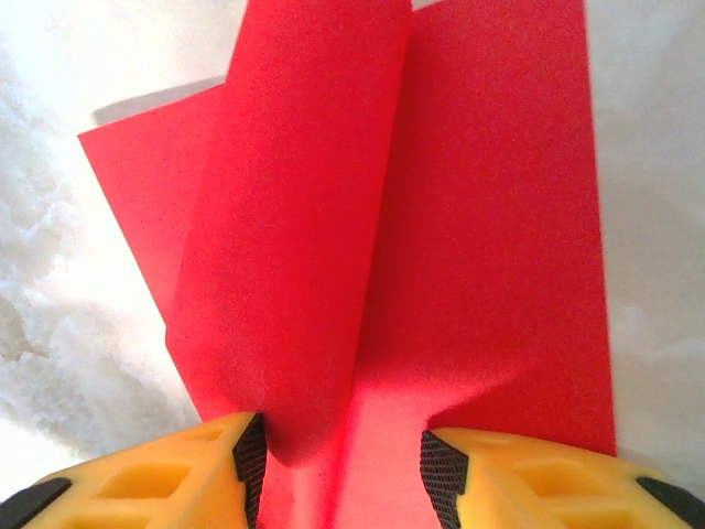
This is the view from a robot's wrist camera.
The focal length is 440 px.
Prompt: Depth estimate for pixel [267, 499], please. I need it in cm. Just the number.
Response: 11.1

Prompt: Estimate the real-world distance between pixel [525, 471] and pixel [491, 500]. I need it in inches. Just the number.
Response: 0.3

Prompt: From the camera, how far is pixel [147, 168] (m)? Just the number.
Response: 0.088

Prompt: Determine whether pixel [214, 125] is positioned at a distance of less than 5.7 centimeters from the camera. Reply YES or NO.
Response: NO.

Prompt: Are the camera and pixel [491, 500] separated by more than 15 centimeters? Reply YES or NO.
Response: NO.

